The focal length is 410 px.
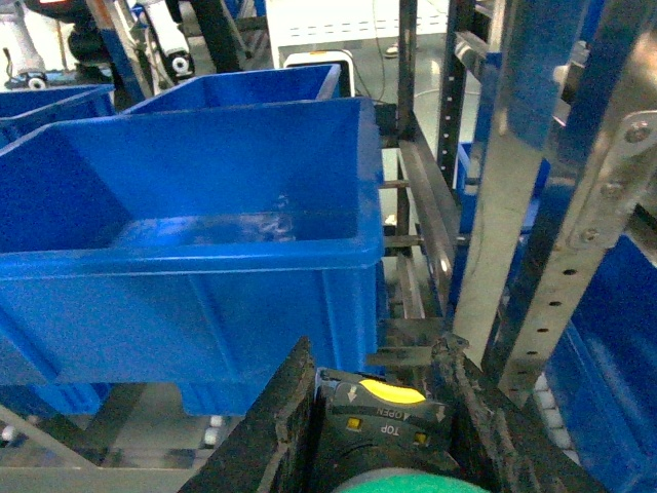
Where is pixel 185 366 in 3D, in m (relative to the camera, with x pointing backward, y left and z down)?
(-0.366, 0.136, 0.101)

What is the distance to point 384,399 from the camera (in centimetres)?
8.2

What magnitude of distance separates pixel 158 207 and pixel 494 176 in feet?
1.822

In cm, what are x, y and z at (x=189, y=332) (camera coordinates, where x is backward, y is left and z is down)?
(-33.5, 12.1, 6.5)

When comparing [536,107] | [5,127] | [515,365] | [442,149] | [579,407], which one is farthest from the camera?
[442,149]

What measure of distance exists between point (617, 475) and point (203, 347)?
1.898 feet

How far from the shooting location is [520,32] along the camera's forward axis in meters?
0.214

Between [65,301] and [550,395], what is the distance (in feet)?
2.531

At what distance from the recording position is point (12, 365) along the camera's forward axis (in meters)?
0.376

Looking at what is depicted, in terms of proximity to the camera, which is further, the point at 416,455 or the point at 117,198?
the point at 117,198

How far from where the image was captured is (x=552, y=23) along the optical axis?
0.688 ft

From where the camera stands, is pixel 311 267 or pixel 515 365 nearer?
pixel 311 267

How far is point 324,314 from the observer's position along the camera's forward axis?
31.8cm

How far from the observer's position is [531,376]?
543 mm

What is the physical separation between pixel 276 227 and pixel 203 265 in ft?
1.123

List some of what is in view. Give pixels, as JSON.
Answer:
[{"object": "green button", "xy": [411, 483]}]

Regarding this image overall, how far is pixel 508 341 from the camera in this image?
498 millimetres

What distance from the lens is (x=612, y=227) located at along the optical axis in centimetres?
34.4
